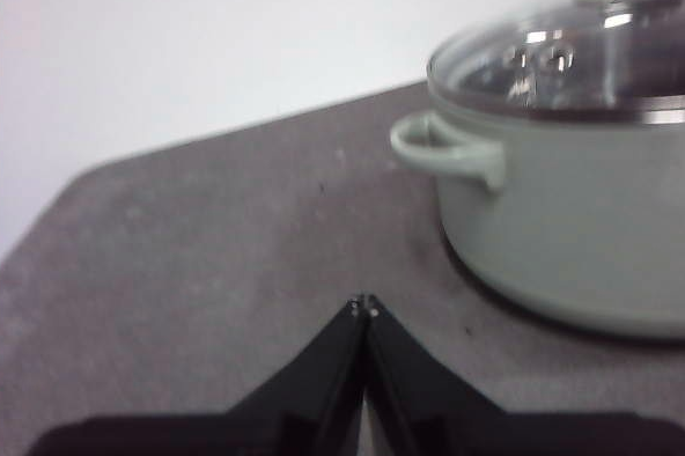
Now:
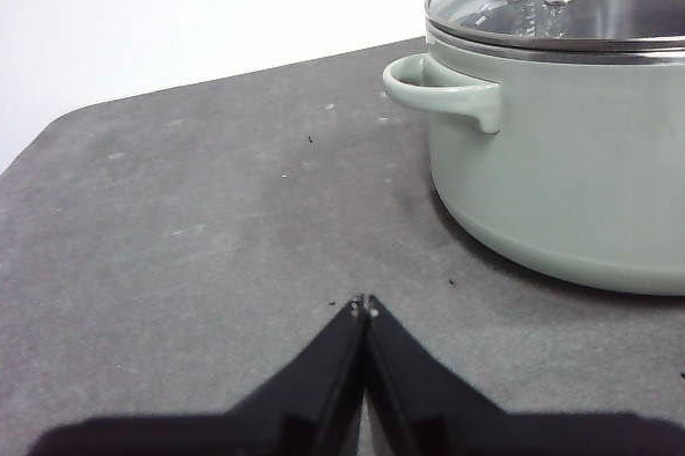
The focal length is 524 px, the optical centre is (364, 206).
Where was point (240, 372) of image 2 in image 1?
hidden
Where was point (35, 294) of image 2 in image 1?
[58, 356]
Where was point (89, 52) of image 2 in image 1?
[107, 111]
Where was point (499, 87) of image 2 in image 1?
[502, 147]
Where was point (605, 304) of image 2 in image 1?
[623, 350]
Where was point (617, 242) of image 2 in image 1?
[629, 290]
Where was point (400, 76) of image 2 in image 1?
[407, 134]
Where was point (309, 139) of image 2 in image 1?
[321, 187]
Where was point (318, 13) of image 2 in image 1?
[325, 63]
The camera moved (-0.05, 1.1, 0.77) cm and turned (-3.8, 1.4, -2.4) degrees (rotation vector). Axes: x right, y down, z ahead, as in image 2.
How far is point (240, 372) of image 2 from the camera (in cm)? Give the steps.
Match in image 1: hidden, so can't triangulate
Depth ≈ 28.0 cm
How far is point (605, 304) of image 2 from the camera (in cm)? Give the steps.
Match in image 1: (623, 350)
Lens distortion: small
With the camera's turn undone = (623, 350) rotated by (3.8, -1.4, 2.4) degrees = (598, 322)
Shift in y = 322 − 304 = 18 px
Pixels from centre = 322 − 206 = 116 px
Depth = (focal length × move down − pixels from centre × move ahead) / shift = (524 × 1.1 − 116 × 0.77) / 18 = (576.4 − 89.32) / 18 = 487.08 / 18 = 27.1 cm
